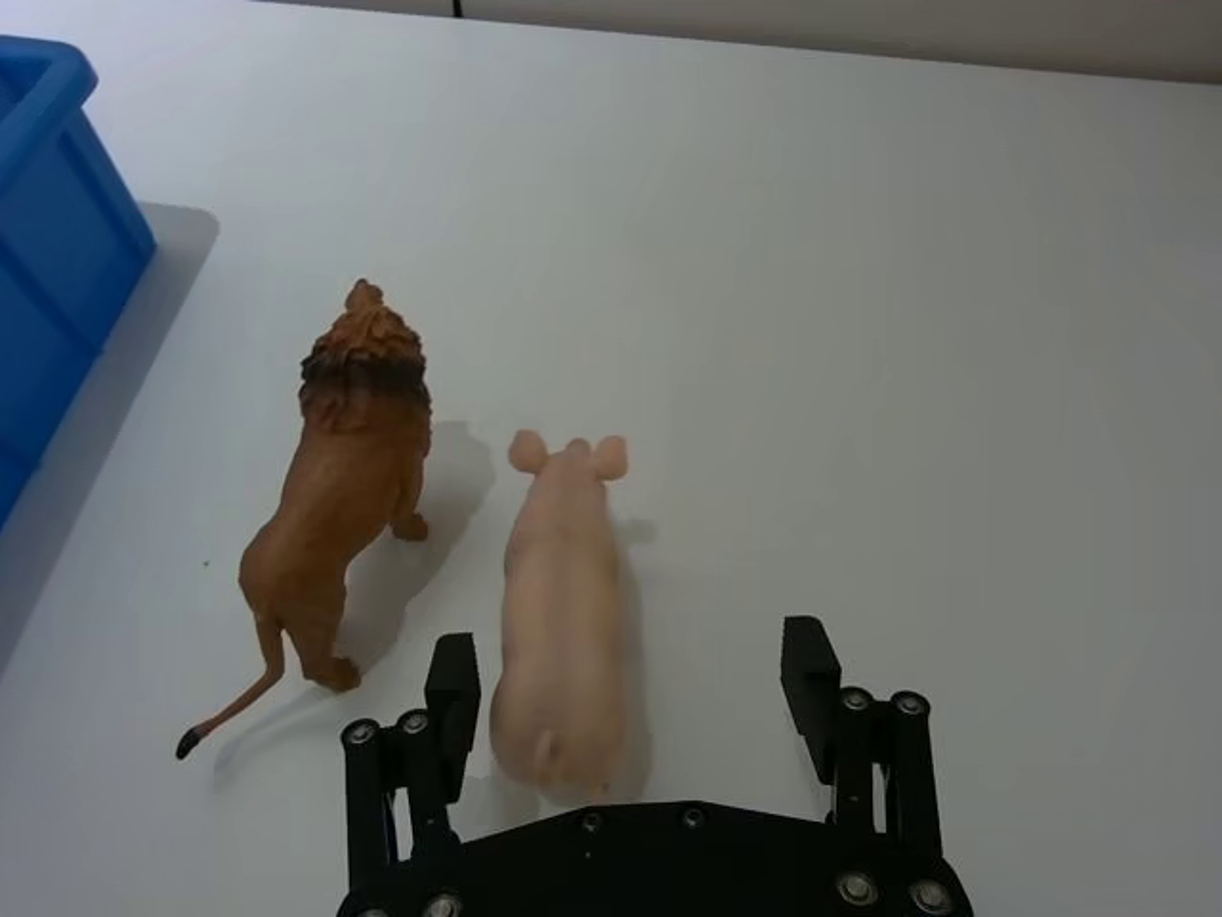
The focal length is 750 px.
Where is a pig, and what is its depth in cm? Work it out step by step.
Position in the image: (564, 608)
Endpoints: (554, 789), (577, 440)
Size in the image = √((577 - 554)² + (789 - 440)²) = 350 px
Actual size ≈ 9.2 cm
Distance = focal length × actual size / size in the image = 750 × 9.2 / 350 = 19.7 cm
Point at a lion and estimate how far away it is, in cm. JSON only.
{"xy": [348, 501], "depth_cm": 18.6}
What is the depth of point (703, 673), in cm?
21.3
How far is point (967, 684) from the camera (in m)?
0.214
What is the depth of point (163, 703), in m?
0.202
